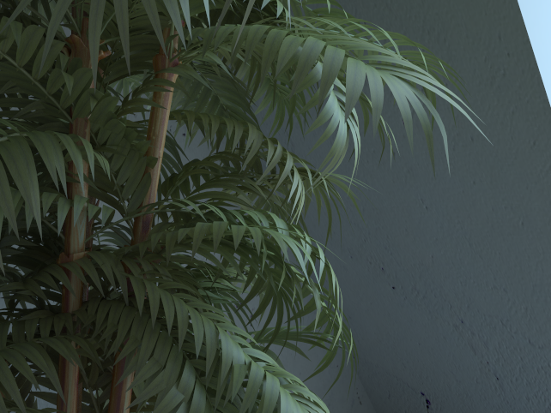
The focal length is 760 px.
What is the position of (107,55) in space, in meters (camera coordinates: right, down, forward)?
(-0.20, -0.18, 0.92)

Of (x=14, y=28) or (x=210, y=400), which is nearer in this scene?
(x=14, y=28)

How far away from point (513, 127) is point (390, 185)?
47cm

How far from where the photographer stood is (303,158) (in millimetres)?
2234

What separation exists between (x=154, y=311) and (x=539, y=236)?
1179mm

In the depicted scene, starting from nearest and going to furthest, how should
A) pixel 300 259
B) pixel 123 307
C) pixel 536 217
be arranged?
pixel 300 259 → pixel 123 307 → pixel 536 217

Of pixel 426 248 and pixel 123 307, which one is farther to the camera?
pixel 426 248

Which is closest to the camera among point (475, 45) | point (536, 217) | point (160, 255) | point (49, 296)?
point (160, 255)

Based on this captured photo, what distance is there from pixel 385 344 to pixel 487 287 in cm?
62

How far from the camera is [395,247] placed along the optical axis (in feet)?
7.13

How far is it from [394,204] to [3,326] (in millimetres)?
1352

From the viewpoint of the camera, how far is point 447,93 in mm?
1174

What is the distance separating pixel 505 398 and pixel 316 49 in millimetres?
1818

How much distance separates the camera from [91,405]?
1.06 meters

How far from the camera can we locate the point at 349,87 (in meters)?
0.63

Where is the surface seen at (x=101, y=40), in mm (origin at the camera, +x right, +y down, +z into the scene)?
(-210, -201, 929)

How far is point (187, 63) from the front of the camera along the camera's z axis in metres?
1.08

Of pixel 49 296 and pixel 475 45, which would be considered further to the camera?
pixel 475 45

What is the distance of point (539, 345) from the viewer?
1979mm

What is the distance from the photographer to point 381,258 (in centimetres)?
225

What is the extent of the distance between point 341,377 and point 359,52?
178cm

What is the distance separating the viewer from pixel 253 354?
859 millimetres

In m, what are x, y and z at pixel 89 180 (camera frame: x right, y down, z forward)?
(-0.22, -0.03, 0.91)
